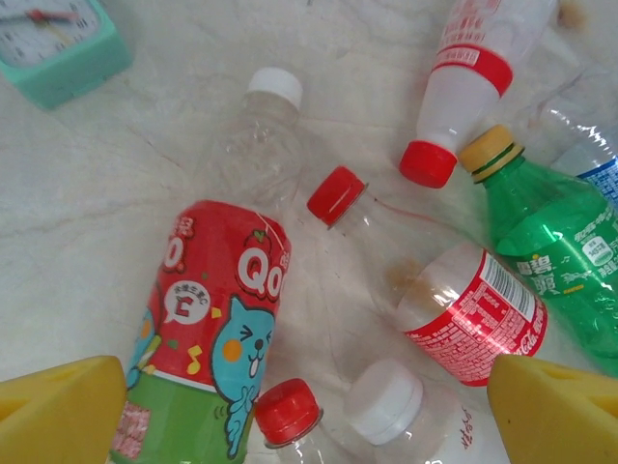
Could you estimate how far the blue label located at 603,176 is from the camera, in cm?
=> About 21.3 centimeters.
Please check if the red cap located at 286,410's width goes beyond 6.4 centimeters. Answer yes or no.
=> No.
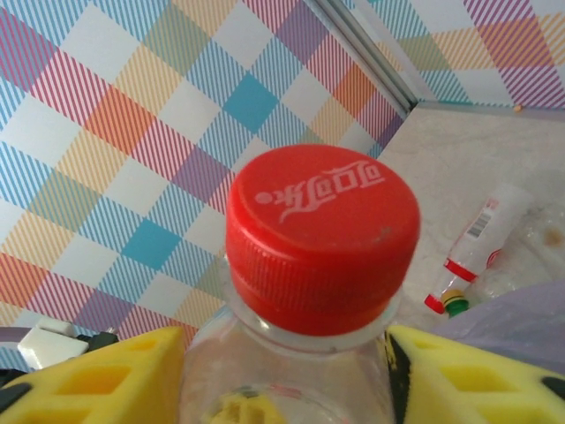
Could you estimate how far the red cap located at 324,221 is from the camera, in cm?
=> About 6.4 centimeters.
